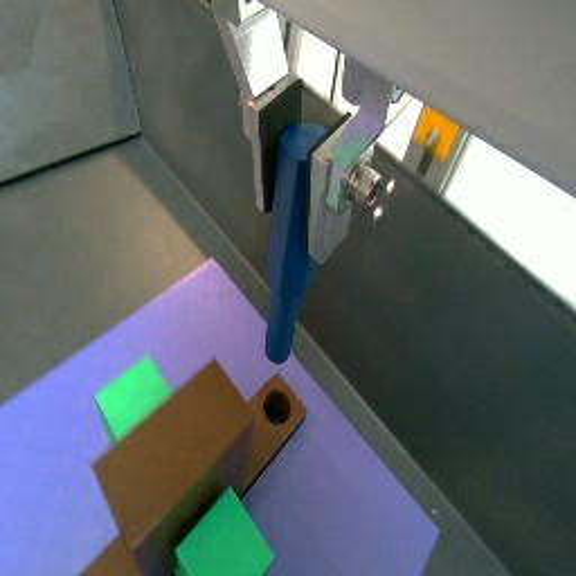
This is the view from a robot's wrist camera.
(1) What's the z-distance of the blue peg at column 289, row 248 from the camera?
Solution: 143 mm
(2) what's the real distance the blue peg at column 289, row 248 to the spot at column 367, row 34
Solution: 81 mm
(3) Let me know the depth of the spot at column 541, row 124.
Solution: 52 mm
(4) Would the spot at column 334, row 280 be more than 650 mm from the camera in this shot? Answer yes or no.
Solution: no
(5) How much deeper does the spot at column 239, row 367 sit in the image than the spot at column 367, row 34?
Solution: 191 mm
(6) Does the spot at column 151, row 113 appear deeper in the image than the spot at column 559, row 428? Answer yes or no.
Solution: yes
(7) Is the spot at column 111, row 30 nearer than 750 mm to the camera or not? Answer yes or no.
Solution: yes
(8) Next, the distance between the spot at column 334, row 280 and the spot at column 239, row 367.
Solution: 115 mm
